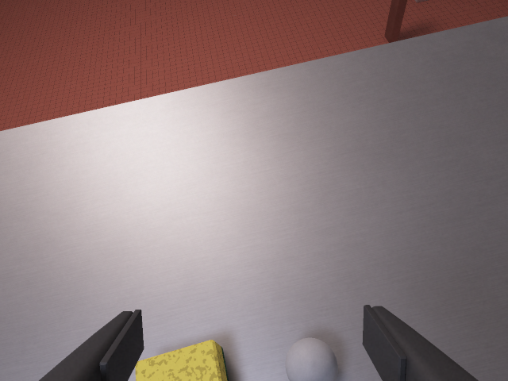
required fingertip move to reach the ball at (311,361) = 43 mm right, 88 mm down and 107 mm forward
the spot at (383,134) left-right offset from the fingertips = 154 mm right
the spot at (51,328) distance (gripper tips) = 286 mm
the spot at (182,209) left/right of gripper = left
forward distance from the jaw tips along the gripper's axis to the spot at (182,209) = 254 mm
